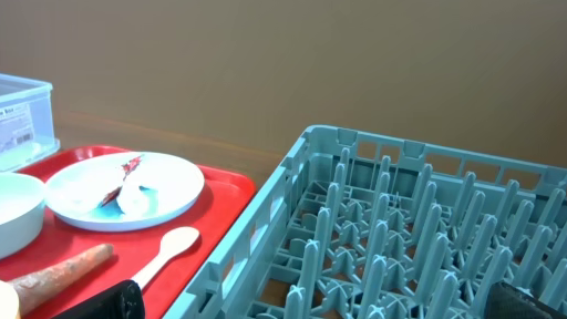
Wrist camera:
Prompt: By how much, and which way, is the spoon seen at column 163, row 250 off to the side of the gripper?
Response: Left 15.9cm

Prompt: What's the camera depth reading for the carrot seen at column 63, row 274?
Response: 30.9cm

Prompt: Right or left: which way to slide the gripper toward the carrot seen at column 63, row 274?
Response: Left

Prompt: Along the tool's pointing axis, how far past the tip is the spoon seen at column 163, row 250?
Response: 23.0cm

